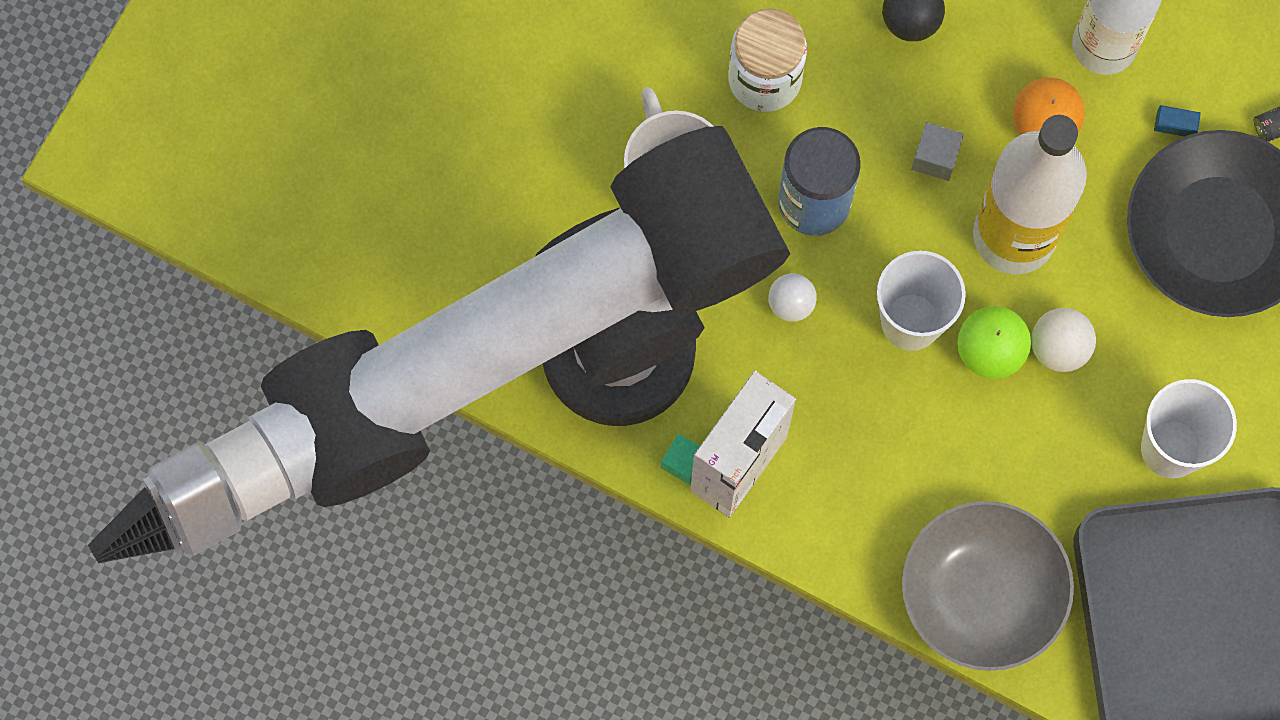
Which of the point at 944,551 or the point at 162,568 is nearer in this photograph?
the point at 944,551

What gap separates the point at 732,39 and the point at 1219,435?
55.0 centimetres

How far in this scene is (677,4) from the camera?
2922 millimetres

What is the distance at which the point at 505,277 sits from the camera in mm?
2598

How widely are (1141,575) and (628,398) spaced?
0.476 m

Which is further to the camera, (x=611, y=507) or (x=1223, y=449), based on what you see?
(x=611, y=507)

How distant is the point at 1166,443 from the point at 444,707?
1.147m

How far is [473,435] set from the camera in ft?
12.319

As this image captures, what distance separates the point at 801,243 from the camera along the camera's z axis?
2.870m

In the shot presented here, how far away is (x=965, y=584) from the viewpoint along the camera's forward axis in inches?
110.00

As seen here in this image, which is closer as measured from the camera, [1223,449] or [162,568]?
[1223,449]

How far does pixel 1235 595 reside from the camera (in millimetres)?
2794

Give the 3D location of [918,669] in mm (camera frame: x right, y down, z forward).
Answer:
(322, 358, 3693)

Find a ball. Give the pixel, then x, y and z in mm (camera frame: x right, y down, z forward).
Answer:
[792,297], at (134, -55, 2814)

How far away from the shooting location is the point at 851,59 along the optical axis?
2911 millimetres

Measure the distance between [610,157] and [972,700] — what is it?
106.5 cm

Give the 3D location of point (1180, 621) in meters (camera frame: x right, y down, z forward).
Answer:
(0.472, 0.228, 2.788)

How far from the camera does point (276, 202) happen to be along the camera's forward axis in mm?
2876
